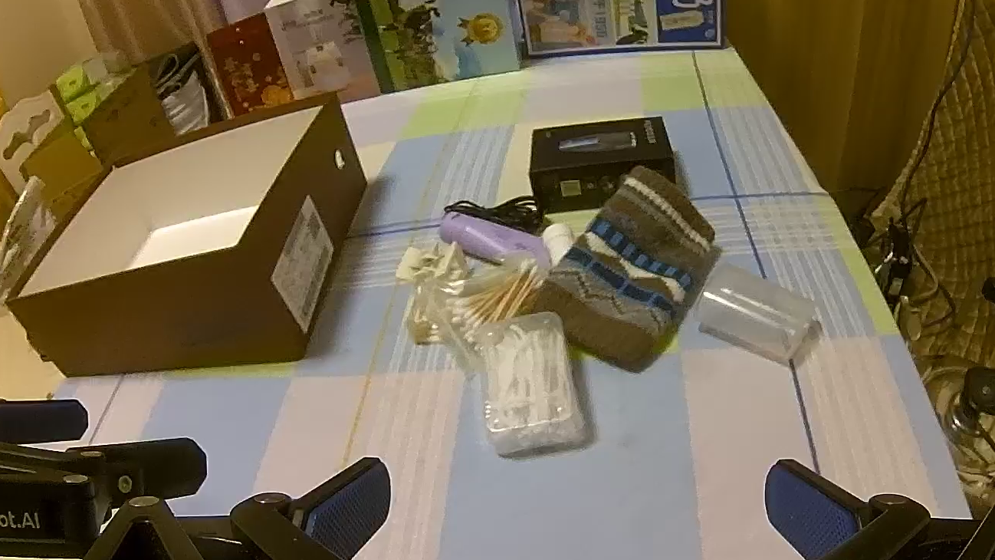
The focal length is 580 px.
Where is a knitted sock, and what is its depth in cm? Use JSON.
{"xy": [619, 288], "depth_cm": 40.1}
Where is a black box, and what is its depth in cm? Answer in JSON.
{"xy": [577, 163], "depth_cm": 48.1}
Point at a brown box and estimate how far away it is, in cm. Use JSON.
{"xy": [185, 288], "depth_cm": 35.5}
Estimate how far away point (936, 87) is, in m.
0.86
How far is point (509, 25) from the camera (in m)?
0.68
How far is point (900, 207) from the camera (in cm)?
91.6
